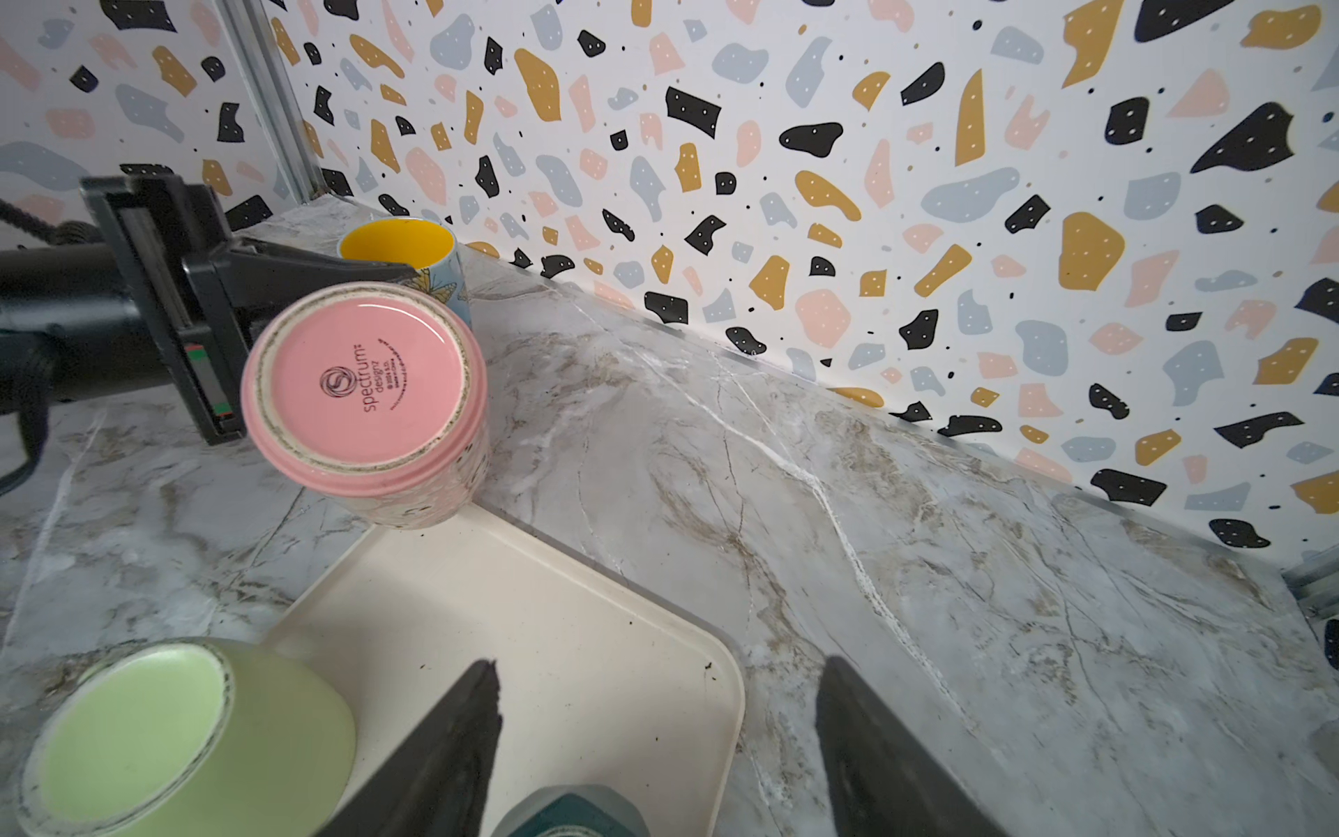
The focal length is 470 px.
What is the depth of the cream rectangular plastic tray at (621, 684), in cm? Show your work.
Actual size ~ 28.0 cm
Edges: (282, 617), (735, 741)
Size in pixels = sqrt((735 - 282)**2 + (741 - 617)**2) = 470 px
Depth = focal length * actual size / size in pixels = 470 * 28.0 / 470 = 28.0 cm
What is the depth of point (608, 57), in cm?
42.7
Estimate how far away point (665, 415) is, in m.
0.45
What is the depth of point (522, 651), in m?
0.29
